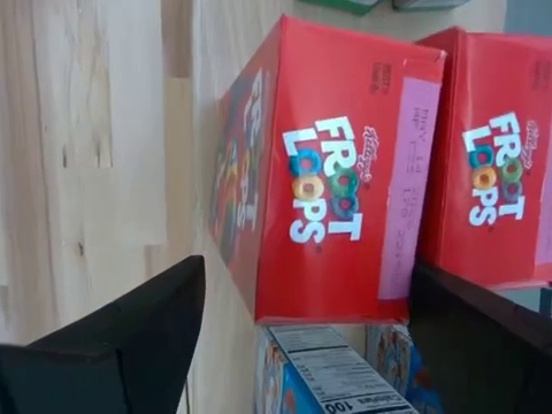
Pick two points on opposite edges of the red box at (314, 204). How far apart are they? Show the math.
Physical span ~ 6.7 cm
Edges: (298, 321), (340, 30)
Span in the image = sqrt((340 - 298)**2 + (321 - 30)**2) = 294 px
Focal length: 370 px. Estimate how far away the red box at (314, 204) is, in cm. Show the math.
Distance = focal length * physical span / span in the image = 370 * 6.7 / 294 = 8.4 cm
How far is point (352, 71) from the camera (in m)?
0.083
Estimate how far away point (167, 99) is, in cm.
32.8
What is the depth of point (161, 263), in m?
0.343
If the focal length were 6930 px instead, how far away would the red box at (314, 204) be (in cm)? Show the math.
Distance = focal length * physical span / span in the image = 6930 * 6.7 / 294 = 157.9 cm
